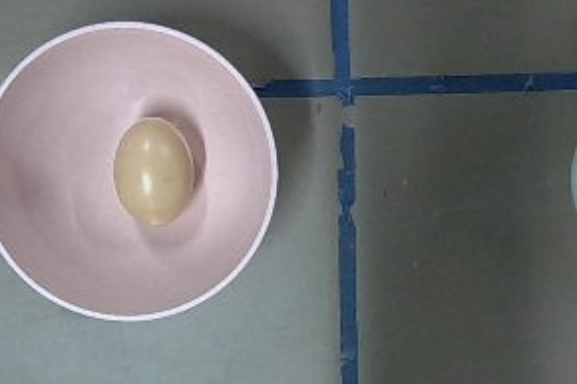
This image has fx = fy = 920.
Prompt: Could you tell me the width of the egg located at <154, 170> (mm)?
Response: About 42 mm.

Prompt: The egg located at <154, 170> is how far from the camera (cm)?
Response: Somewhere near 48.4 cm.

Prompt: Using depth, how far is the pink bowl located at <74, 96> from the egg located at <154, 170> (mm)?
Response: Roughly 63 mm in a straight line.

